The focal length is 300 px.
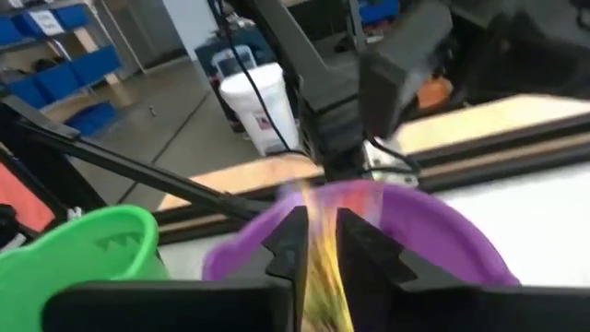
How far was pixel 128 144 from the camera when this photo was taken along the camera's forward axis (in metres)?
3.41

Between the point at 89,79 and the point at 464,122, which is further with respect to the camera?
the point at 89,79

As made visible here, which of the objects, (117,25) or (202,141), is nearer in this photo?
(202,141)

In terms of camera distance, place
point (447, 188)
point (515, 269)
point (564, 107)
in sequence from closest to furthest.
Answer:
point (515, 269) → point (447, 188) → point (564, 107)

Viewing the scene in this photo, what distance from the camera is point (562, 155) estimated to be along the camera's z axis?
1.096 ft

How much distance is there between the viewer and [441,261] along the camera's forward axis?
0.18 meters

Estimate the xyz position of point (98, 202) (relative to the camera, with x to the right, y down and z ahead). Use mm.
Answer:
(-277, 49, 413)

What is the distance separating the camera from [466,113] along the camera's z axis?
48.0 centimetres

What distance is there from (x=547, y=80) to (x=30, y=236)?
2.343ft

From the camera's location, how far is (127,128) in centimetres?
384.5

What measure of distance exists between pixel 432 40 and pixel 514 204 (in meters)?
0.30

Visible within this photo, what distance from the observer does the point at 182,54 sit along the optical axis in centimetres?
475.7

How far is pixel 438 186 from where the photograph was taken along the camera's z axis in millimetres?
363

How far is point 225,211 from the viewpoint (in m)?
0.40

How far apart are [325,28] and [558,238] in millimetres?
3260

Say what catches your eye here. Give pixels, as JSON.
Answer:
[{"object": "yellow candy packet", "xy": [324, 278]}]

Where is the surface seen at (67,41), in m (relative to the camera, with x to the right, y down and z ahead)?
(-2.583, -1.414, 3.336)

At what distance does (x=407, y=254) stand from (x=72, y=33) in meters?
4.44
